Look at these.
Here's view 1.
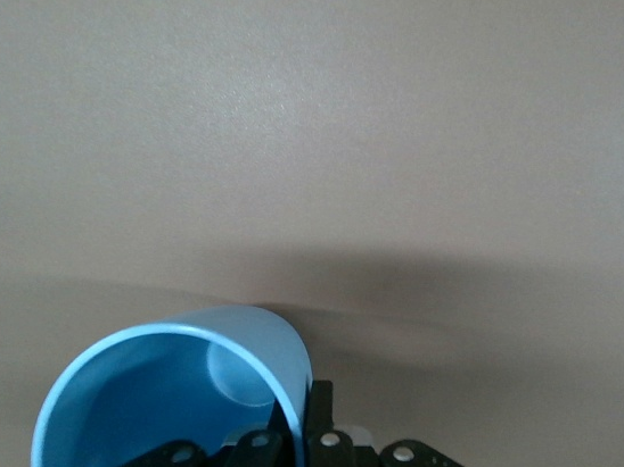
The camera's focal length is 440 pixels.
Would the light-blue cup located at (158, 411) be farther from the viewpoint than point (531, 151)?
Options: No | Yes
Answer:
No
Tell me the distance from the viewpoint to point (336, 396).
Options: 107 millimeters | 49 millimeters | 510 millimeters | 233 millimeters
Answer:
233 millimeters
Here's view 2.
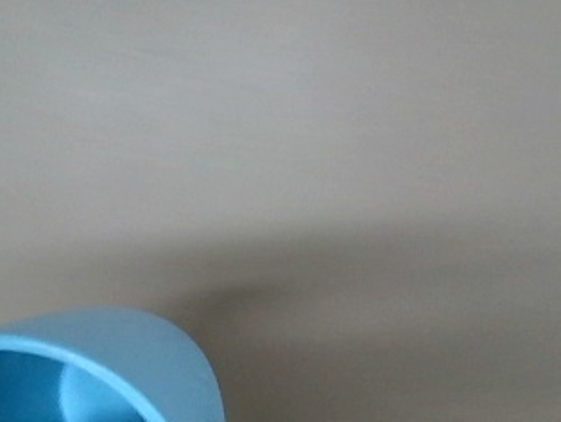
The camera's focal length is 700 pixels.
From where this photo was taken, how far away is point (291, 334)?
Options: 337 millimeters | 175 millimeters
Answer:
337 millimeters
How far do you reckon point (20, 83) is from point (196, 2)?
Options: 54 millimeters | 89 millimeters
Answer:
89 millimeters
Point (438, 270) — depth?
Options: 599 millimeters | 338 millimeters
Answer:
338 millimeters
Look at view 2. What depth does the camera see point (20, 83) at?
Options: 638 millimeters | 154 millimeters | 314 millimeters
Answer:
314 millimeters
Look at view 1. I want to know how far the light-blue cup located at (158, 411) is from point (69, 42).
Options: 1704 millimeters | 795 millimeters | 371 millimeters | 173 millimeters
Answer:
173 millimeters
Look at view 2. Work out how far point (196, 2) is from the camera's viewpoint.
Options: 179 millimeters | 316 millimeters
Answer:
316 millimeters
